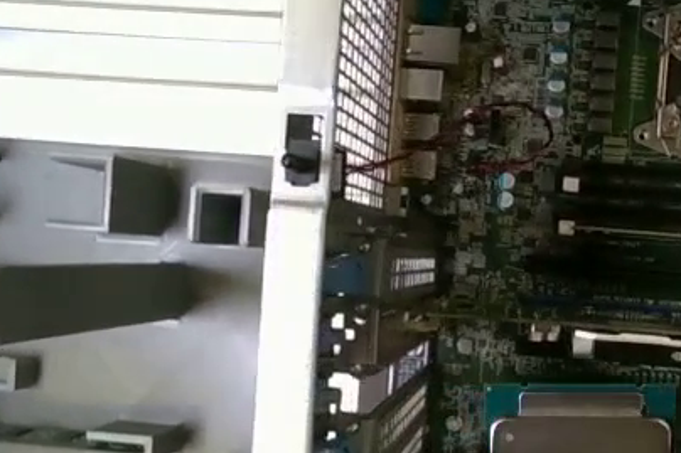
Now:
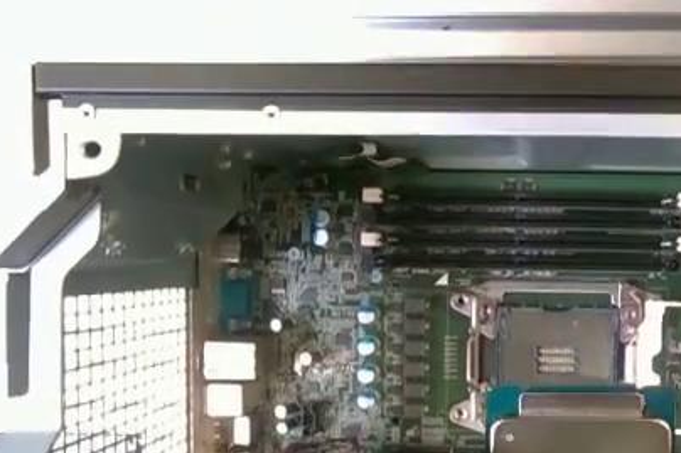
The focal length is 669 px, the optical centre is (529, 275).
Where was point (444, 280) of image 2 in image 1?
[636, 1]
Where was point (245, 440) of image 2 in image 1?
[433, 138]
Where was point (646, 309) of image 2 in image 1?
out of view
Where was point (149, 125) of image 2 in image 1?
out of view
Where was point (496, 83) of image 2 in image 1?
out of view
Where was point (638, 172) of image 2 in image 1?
out of view
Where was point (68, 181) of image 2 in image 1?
out of view
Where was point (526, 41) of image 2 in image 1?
out of view
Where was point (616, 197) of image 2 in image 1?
out of view
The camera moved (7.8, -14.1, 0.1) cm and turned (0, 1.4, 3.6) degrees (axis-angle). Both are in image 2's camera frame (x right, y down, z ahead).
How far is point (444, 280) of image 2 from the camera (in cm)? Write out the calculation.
In image 1: (636, 1)
Lens distortion: small
With the camera's turn undone = (636, 1) rotated by (0, -1.4, -3.6) degrees = (602, -4)
Shift in y = -4 - 280 = -284 px
Pixels from centre = -4 - 275 = -279 px
Depth = (focal length · move down - pixels from centre · move ahead) / shift = (669 · (-14.1) - (-279) · 0.1) / (-284) = (-9432.9 - (-27.9)) / (-284) = -9405 / (-284) = 33.1 cm
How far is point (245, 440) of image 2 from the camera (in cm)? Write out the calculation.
In image 1: (433, 138)
Lens distortion: small
With the camera's turn undone = (433, 138) rotated by (0, -1.4, -3.6) degrees = (408, 144)
Shift in y = 144 - 440 = -296 px
Pixels from centre = 144 - 275 = -131 px
Depth = (focal length · move down - pixels from centre · move ahead) / shift = (669 · (-14.1) - (-131) · 0.1) / (-296) = (-9432.9 - (-13.1)) / (-296) = -9419.8 / (-296) = 31.8 cm
